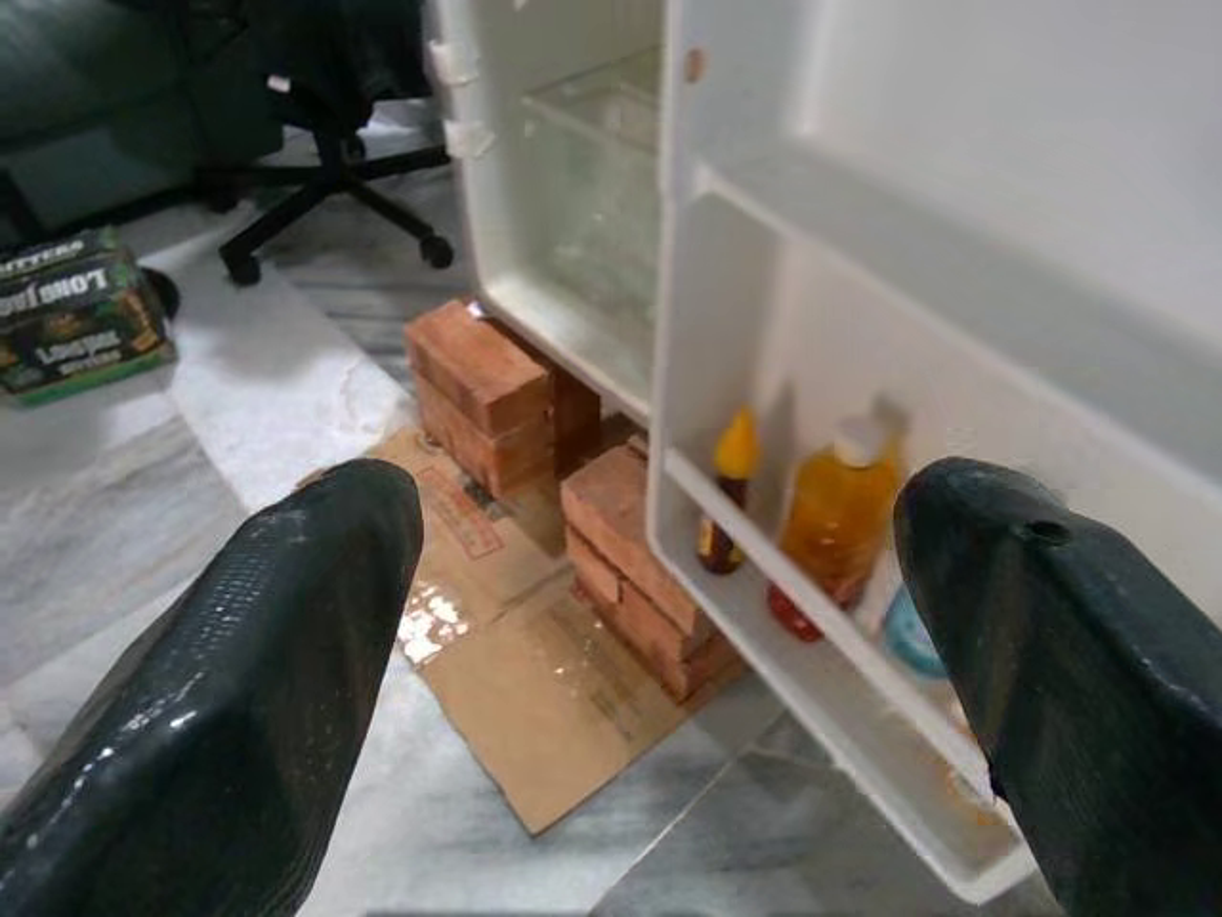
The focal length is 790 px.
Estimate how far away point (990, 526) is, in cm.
8.0
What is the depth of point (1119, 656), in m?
0.061
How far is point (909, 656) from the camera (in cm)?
45.2
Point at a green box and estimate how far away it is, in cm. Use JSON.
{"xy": [75, 312], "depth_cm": 115.2}
